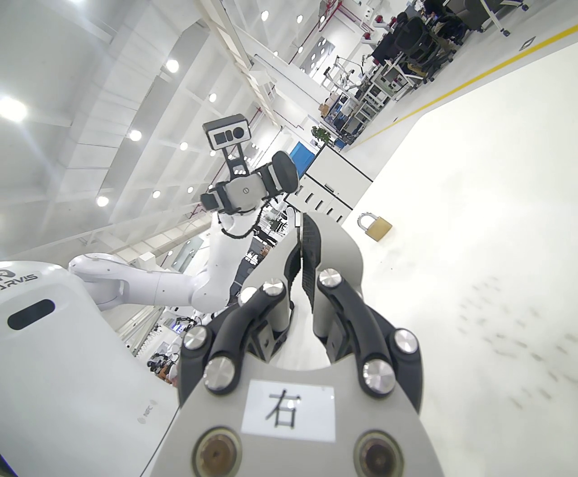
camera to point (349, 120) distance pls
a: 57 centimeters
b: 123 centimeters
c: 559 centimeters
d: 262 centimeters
c
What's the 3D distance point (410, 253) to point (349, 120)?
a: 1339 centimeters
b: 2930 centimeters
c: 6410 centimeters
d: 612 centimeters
d
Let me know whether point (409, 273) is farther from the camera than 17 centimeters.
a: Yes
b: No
a
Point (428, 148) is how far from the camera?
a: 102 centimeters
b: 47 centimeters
b
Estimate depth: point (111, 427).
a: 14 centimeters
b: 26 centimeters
b
